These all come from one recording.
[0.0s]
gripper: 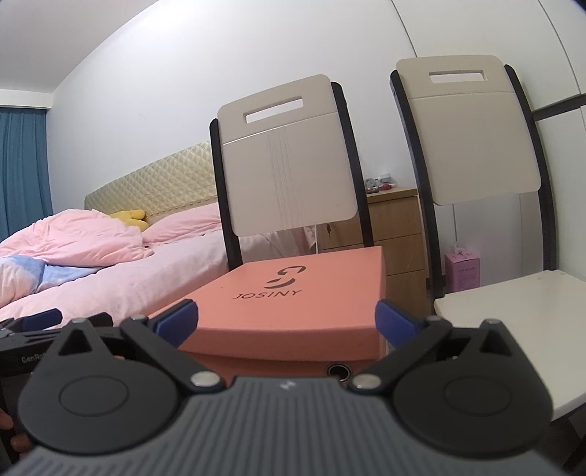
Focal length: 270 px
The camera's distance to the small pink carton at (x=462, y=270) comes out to 101.5 cm.
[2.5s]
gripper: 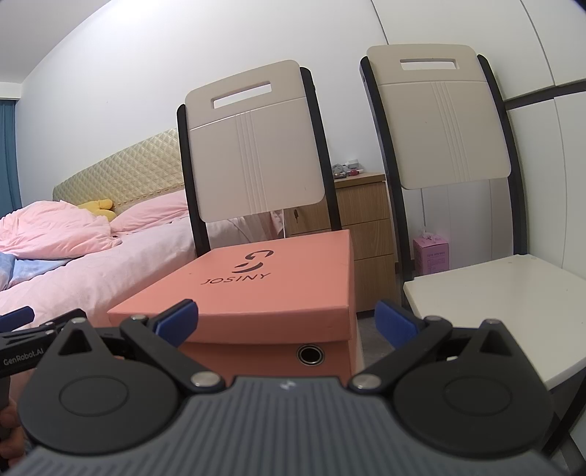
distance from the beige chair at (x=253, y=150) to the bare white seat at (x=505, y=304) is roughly 57.4 cm
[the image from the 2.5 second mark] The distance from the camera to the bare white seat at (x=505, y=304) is 32.0 cm.
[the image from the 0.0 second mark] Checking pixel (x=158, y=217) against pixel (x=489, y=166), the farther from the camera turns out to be pixel (x=158, y=217).
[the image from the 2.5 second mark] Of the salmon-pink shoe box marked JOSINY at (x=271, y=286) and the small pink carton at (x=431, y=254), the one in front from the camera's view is the salmon-pink shoe box marked JOSINY.
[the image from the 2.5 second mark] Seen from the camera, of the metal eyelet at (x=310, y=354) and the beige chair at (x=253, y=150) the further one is the beige chair.
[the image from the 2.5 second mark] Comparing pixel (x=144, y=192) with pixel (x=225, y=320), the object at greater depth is pixel (x=144, y=192).
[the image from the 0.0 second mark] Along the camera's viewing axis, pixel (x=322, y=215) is 57.2 cm out.
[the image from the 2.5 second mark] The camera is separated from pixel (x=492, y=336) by 6.9 cm.
